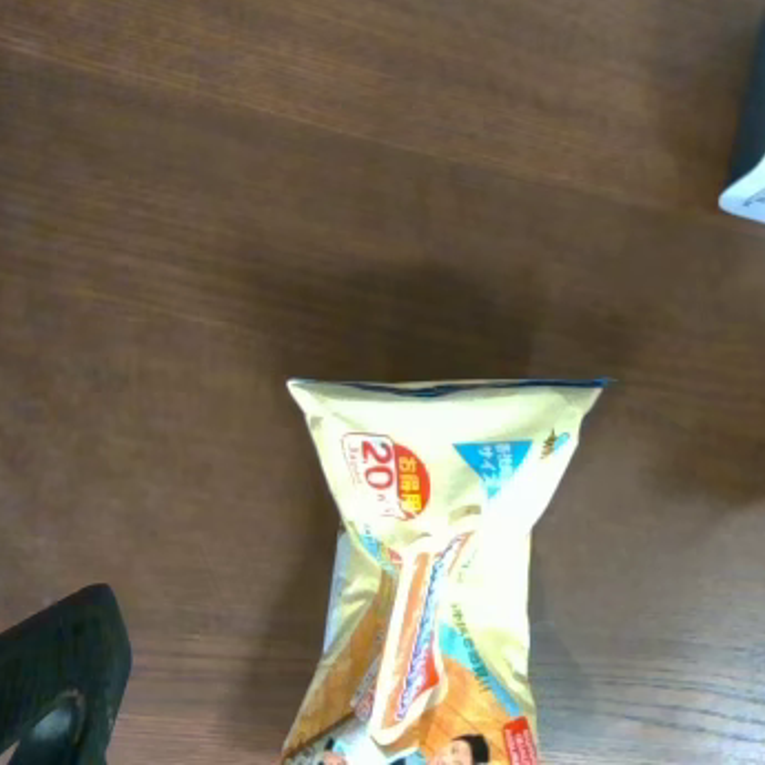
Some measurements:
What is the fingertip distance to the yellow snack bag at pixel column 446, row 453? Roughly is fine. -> ~0.19 m
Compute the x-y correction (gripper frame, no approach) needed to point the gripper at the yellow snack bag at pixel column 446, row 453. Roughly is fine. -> left 0.02 m / down 0.08 m
